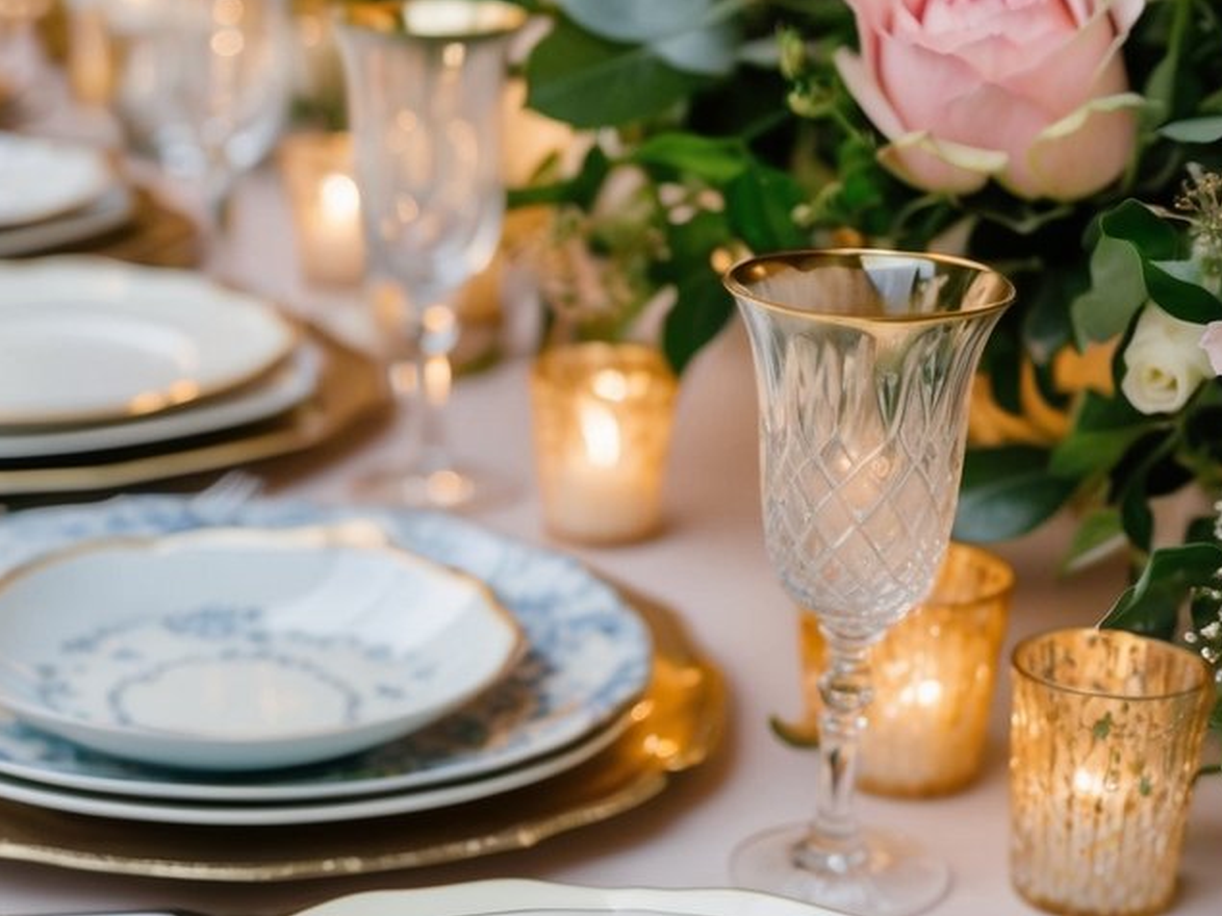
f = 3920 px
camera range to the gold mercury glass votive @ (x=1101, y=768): 46.9 inches
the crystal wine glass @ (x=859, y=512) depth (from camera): 45.6 inches
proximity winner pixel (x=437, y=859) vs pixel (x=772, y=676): pixel (x=437, y=859)
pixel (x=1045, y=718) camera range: 47.2 inches
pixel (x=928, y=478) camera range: 45.4 inches
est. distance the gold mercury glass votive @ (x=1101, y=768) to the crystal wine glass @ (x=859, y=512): 4.5 inches
